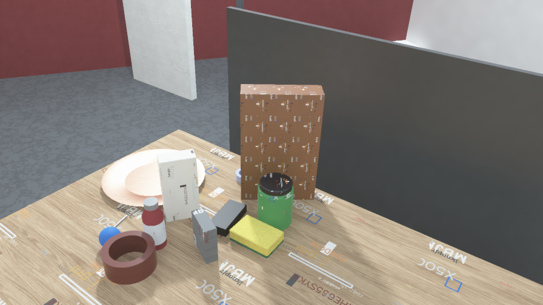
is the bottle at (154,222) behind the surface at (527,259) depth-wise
No.

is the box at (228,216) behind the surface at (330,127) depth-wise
No.

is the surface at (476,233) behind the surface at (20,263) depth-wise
Yes.

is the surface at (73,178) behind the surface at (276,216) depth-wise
Yes.

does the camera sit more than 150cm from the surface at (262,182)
No.

